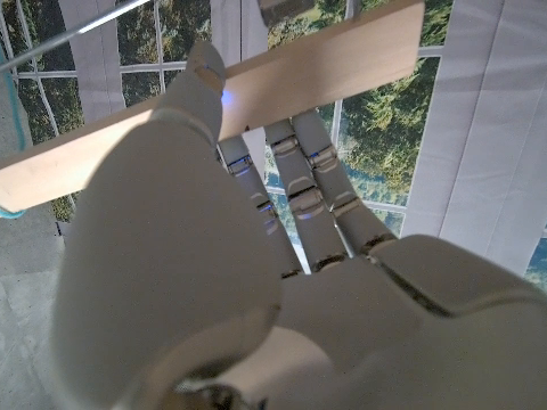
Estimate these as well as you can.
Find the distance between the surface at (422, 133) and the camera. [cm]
Maybe 38.3 cm.
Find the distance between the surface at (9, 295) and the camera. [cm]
Maybe 71.6 cm.
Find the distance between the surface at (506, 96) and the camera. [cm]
Maybe 34.8 cm.
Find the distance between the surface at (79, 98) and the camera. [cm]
Maybe 57.6 cm.
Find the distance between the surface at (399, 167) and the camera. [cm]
Maybe 40.4 cm.
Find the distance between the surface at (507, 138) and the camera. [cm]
Maybe 35.8 cm.
